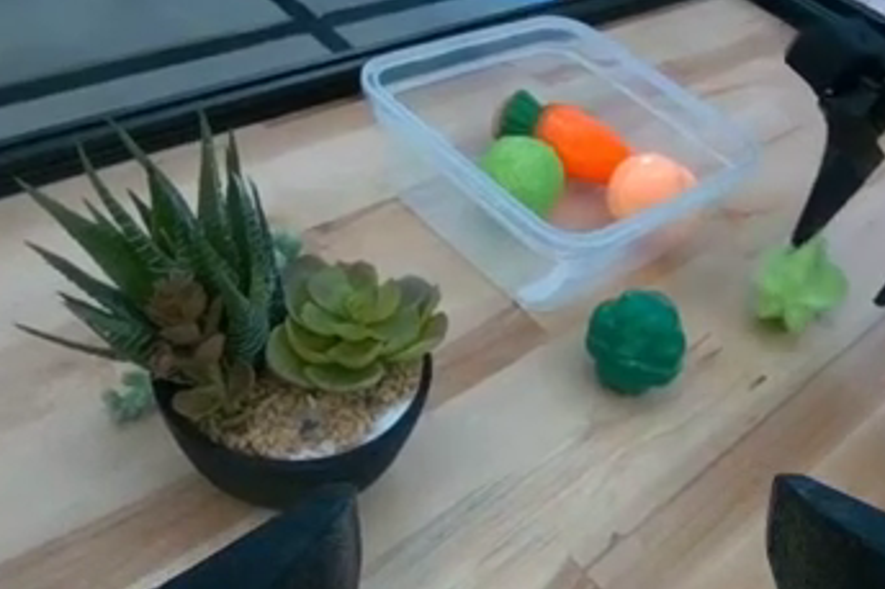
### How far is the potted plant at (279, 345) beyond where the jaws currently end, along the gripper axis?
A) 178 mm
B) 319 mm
A

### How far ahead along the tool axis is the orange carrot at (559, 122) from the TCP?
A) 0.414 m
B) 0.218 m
A

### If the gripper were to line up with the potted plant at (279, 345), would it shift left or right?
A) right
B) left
B

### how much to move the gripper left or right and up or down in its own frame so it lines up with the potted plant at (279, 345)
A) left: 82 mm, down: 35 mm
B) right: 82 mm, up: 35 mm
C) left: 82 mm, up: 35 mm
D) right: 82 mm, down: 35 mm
A

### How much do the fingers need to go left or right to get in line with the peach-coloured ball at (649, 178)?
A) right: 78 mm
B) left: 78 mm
A

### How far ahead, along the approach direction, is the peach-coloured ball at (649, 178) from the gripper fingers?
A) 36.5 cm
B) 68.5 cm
A

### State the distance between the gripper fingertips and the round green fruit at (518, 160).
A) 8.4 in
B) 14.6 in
B

